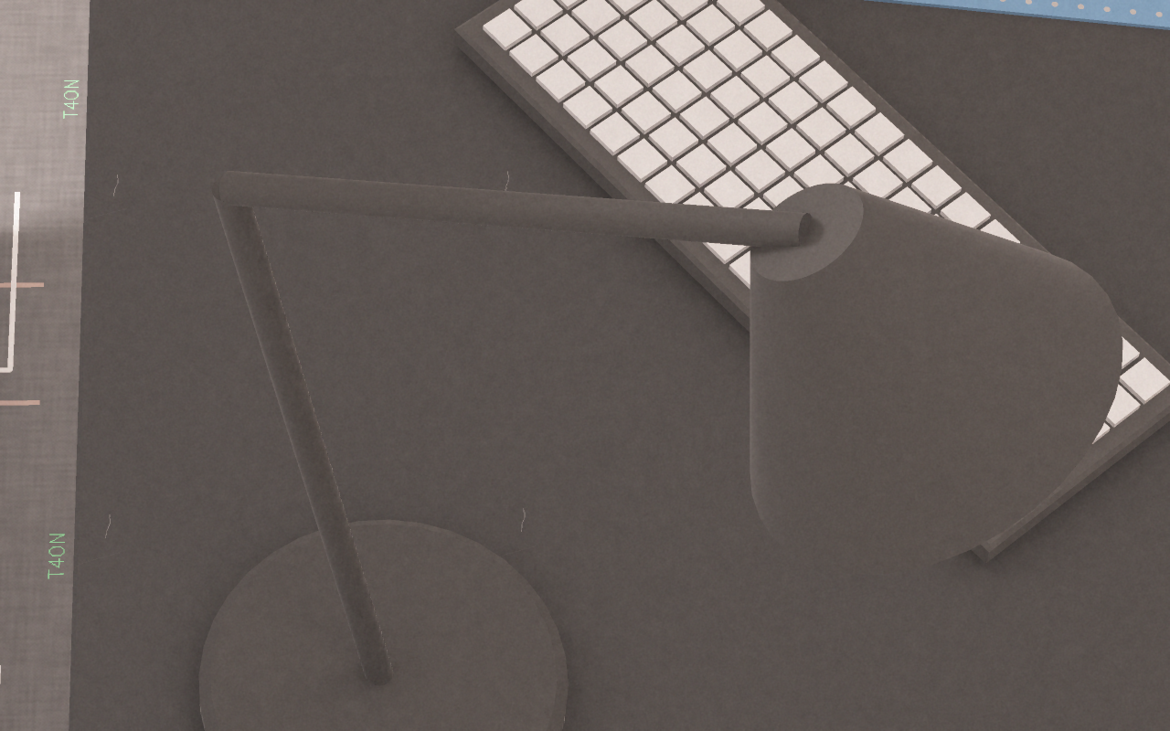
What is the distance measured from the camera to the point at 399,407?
1580 mm

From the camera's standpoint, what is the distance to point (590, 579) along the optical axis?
153.9cm

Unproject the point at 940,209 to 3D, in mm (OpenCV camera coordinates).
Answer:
(161, -71, 1632)

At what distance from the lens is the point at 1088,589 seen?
155.0cm

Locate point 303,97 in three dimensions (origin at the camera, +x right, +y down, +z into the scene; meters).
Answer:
(-0.130, -0.124, 1.666)

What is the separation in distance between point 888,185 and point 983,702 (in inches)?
9.98

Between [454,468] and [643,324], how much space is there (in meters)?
0.113

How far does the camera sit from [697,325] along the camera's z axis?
161.1 cm

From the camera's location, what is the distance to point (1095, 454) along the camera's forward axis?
1.568 m

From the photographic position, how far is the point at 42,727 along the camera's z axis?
2.322 meters

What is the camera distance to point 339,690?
148.5 cm

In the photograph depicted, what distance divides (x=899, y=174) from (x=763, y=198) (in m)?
0.064

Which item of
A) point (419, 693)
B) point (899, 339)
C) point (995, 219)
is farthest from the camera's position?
point (995, 219)

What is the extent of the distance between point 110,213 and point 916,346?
0.601 meters

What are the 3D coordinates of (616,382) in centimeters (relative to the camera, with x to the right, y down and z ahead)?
(1.4, 0.7, 159.3)

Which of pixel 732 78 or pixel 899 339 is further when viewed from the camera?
pixel 732 78

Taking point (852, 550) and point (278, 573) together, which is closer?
point (852, 550)

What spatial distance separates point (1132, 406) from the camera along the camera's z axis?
62.15 inches

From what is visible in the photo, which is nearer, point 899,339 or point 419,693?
point 899,339

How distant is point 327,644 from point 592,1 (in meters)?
0.358

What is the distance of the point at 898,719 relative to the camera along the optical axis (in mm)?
1512

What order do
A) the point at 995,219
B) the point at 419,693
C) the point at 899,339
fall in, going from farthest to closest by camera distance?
the point at 995,219, the point at 419,693, the point at 899,339

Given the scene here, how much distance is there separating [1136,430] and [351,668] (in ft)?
1.187
